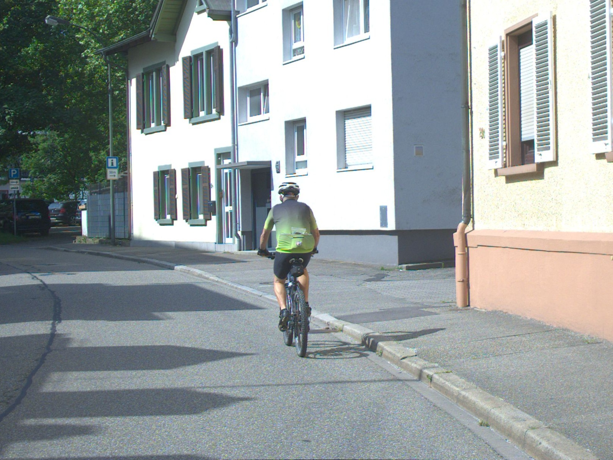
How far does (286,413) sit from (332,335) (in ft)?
19.1

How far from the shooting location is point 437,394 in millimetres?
10725

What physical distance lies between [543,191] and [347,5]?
16770 millimetres

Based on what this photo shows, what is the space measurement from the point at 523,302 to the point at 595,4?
3.72 metres

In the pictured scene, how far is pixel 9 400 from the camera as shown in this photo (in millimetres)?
10479

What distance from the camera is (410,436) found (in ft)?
29.2

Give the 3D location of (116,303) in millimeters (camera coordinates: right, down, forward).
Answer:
(-2932, 1130, 20329)

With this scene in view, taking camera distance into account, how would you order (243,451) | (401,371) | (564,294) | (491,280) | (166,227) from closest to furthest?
(243,451)
(401,371)
(564,294)
(491,280)
(166,227)

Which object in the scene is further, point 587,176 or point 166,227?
point 166,227

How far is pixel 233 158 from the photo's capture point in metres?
37.5

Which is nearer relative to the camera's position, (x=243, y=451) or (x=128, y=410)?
(x=243, y=451)

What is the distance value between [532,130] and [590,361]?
14.7 ft

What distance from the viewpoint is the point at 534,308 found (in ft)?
47.1

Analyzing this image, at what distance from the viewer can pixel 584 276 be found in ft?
41.5

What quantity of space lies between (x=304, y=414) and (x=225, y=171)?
28.4m

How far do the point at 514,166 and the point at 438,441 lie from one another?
7040 millimetres

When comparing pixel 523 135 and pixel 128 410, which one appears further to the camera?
pixel 523 135

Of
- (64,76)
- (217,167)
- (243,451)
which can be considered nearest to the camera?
(243,451)

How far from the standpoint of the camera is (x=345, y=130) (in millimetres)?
30286

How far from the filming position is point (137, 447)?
839 cm

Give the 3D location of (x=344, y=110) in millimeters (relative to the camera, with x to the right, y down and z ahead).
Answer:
(882, -2743, 30252)

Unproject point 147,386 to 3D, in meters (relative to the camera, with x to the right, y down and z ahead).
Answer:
(-1.34, 1.31, 11.07)

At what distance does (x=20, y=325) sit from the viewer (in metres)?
17.4
